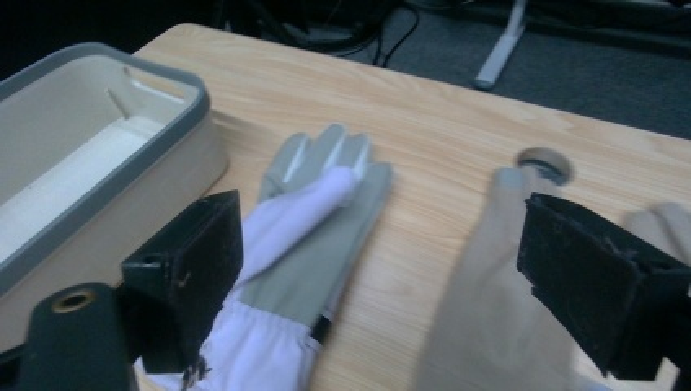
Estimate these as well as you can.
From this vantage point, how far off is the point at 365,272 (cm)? 27.5 cm
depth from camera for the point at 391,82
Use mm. 417 mm
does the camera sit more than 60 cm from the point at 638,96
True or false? true
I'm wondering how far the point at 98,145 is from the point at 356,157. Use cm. 28.7 cm
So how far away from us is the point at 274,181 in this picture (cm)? 30.8 cm
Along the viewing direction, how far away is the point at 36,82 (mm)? 333 mm
